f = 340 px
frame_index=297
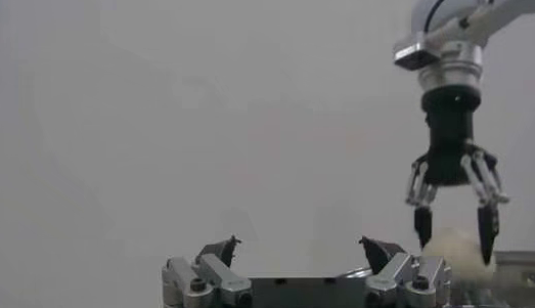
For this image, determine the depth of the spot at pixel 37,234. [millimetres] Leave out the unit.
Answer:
561
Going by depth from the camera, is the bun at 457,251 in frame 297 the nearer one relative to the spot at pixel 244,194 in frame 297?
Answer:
Yes.
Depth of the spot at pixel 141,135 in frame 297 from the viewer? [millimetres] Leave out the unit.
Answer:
601
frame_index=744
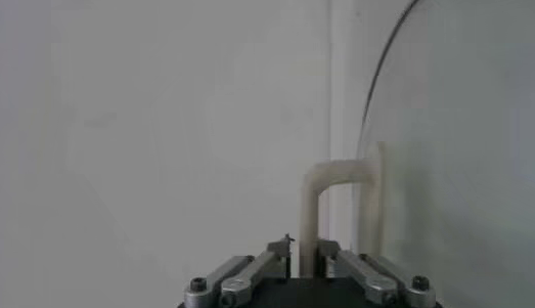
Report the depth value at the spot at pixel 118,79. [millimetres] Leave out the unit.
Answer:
481
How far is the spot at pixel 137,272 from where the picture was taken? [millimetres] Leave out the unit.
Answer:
472
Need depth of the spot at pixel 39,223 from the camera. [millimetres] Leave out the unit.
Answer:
462
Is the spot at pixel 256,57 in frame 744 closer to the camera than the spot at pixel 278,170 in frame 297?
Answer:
Yes.
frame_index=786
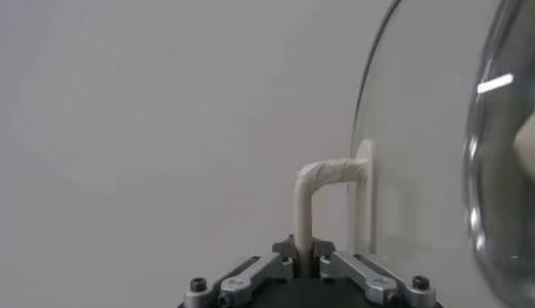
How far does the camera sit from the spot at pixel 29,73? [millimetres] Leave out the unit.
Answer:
568
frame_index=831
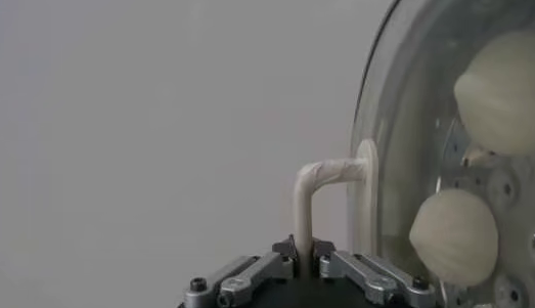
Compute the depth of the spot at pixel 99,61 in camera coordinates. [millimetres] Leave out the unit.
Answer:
463
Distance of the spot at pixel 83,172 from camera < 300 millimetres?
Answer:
No.
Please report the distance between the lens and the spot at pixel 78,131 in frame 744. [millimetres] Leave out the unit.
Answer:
472
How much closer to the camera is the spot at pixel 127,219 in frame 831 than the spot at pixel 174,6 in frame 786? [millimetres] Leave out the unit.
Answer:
128
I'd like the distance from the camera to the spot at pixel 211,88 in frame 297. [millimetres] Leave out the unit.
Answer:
628
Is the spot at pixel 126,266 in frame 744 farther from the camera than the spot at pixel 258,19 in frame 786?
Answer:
No.
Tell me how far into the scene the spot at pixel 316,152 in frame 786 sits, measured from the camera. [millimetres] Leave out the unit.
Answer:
515
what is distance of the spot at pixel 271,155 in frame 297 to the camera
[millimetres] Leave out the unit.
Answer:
635
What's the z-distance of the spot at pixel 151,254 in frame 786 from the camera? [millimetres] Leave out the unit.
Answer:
500
